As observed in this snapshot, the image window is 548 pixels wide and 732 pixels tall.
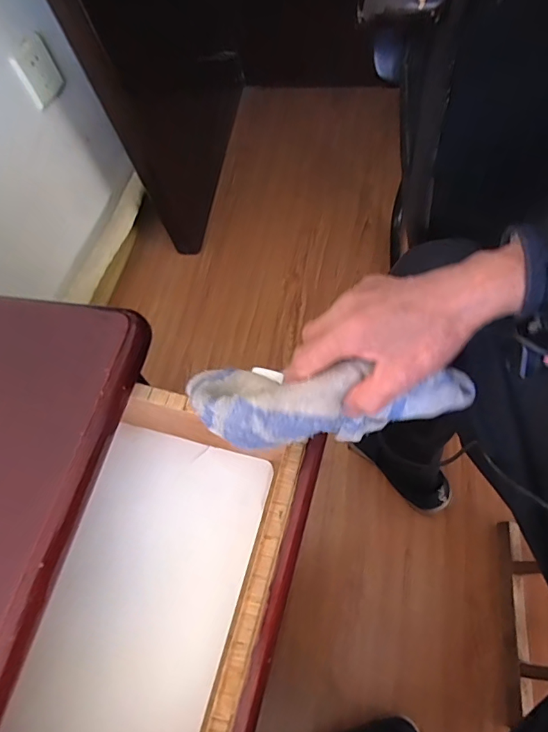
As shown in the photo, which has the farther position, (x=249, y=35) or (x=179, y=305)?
(x=249, y=35)

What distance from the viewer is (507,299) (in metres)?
0.294

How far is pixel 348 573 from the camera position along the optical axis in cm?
77.3

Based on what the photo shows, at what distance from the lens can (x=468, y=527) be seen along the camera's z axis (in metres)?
0.773

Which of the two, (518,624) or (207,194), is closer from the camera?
(518,624)

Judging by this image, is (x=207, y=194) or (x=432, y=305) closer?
(x=432, y=305)

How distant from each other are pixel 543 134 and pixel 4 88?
915 mm

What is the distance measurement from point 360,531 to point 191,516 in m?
0.443

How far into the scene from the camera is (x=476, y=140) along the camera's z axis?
1.384 ft

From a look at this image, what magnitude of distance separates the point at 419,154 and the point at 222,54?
1.172 meters

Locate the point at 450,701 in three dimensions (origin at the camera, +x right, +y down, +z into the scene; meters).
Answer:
(0.273, 0.519, 0.648)

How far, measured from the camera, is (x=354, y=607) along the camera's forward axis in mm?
743

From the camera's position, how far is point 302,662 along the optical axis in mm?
704

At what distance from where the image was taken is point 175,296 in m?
1.161

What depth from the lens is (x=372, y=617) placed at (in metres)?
0.731

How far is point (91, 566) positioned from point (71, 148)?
0.896m

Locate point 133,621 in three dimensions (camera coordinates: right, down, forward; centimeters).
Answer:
(-12.6, 23.6, 43.0)

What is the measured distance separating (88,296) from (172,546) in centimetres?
78.0

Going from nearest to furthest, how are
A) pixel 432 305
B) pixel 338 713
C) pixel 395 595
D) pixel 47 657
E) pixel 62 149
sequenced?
pixel 432 305, pixel 47 657, pixel 338 713, pixel 395 595, pixel 62 149

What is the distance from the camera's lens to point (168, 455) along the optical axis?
47.6 centimetres

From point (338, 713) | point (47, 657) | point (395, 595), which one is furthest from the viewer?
point (395, 595)

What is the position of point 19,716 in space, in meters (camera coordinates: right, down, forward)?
(-0.195, 0.274, 0.369)

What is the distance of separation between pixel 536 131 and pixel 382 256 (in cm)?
73.9
